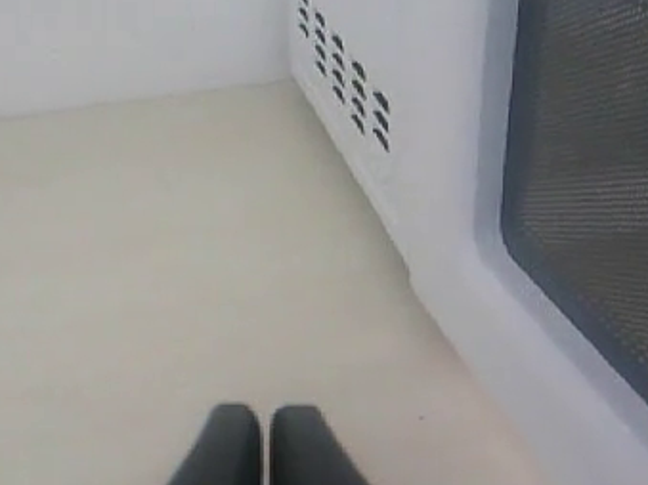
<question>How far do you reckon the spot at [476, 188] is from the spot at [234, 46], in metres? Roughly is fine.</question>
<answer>0.35</answer>
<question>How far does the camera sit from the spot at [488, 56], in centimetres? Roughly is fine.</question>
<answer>32</answer>
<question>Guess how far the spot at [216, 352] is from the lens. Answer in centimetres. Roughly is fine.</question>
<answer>43</answer>
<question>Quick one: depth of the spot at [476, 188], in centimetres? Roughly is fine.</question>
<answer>36</answer>
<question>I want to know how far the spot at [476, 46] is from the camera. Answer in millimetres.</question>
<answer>326</answer>
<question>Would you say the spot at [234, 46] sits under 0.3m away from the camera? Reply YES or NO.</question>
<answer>NO</answer>
